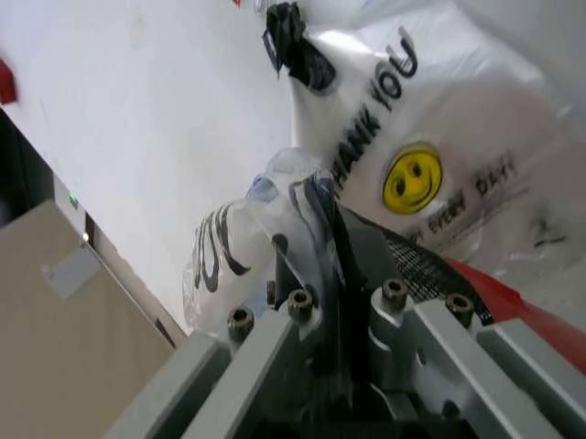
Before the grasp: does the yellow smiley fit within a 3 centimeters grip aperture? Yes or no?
No.
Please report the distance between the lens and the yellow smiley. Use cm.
40 centimeters.
